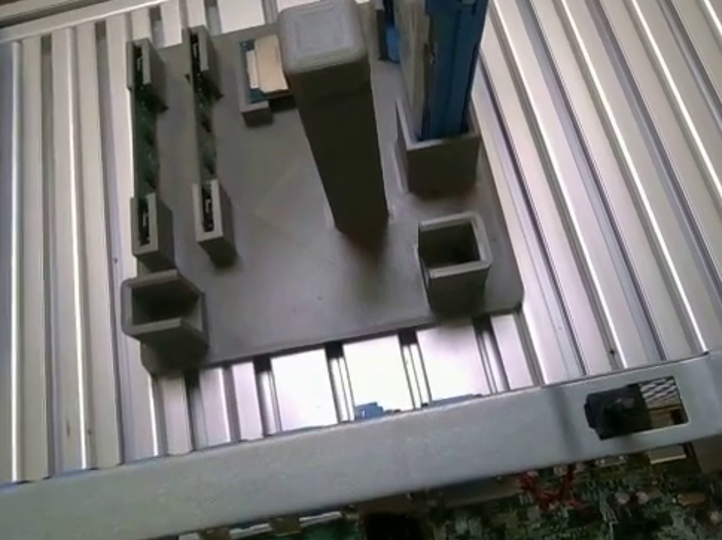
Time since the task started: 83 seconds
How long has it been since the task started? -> It has been 83 seconds since the task started.
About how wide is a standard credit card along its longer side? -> A standard credit card is about 8.6 centimetres along its longer side.
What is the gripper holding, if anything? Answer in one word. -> Nothing
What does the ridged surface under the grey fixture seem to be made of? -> It seems to be made of metal.
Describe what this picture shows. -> A grey fixture with upright holders, a tall post and some slotted-in parts sits on a ridged metallic surface, with a pale rail and a green circuit board along the bottom edge.
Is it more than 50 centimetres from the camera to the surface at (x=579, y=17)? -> nope
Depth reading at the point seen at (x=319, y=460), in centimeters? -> 12.1 centimetres
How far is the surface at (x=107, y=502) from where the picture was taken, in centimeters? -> 12.2 centimetres
